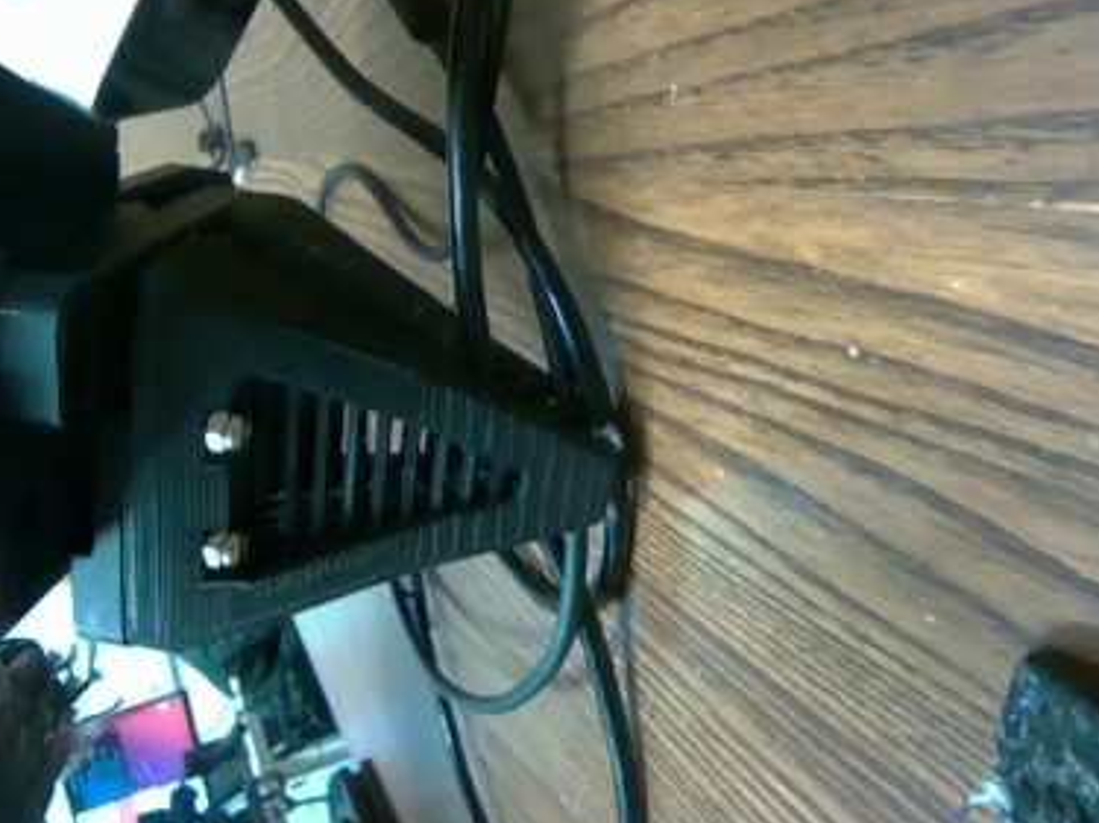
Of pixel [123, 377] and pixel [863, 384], pixel [123, 377] is higher.
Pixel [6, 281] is 0.089 m above the work surface.
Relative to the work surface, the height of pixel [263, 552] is 0.063 m.
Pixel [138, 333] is 0.075 m above the work surface.
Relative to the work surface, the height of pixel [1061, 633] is 0.000 m.
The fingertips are 0.045 m off the work surface.
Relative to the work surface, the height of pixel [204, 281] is 0.065 m.
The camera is 0.075 m above the work surface.
